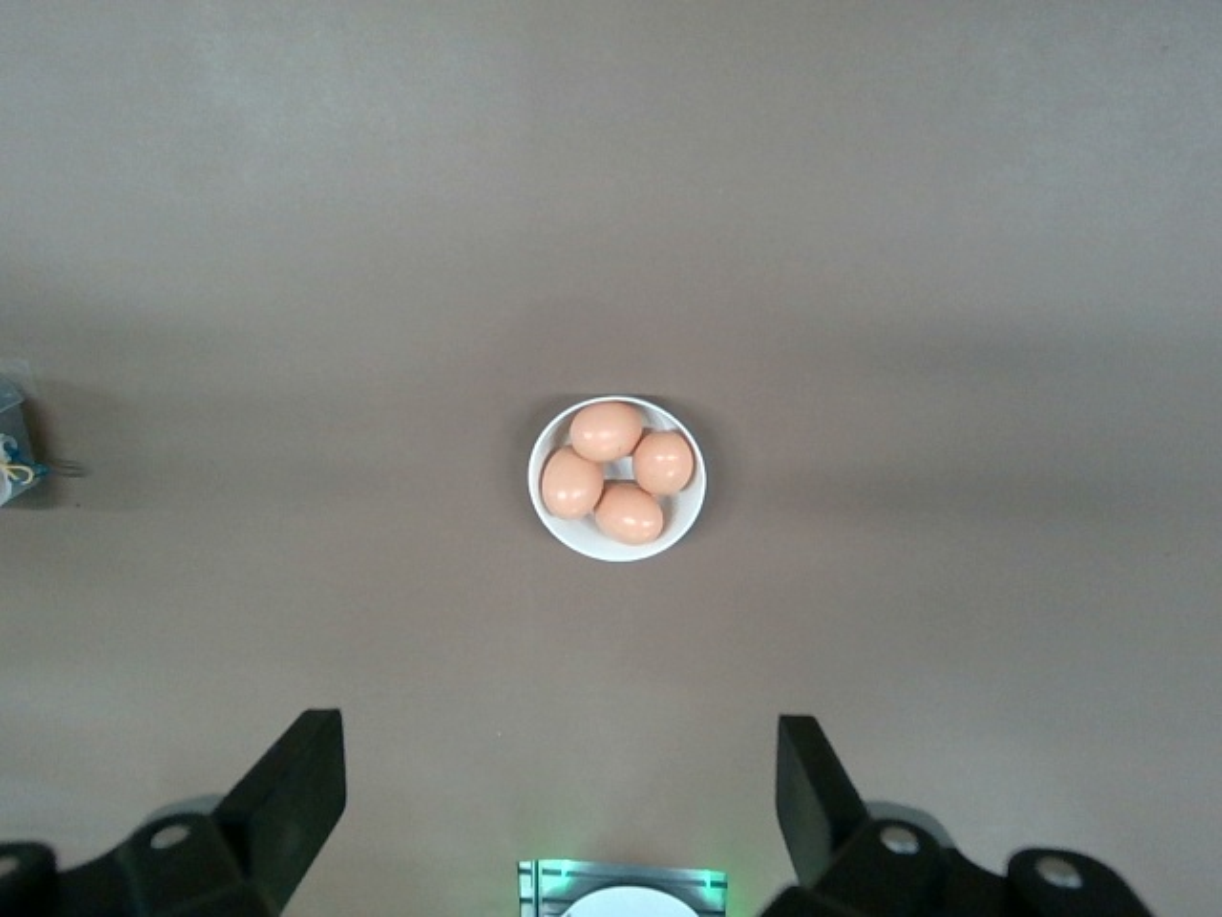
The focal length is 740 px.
Judging by the image, how wide do you think the egg at pixel (604, 430) is? -> ~46 millimetres.
Depth of the bowl at pixel (583, 535) from the viewer? -> ~520 millimetres.
How far away from the viewer does the egg at pixel (604, 430) sit? -> ~479 millimetres.
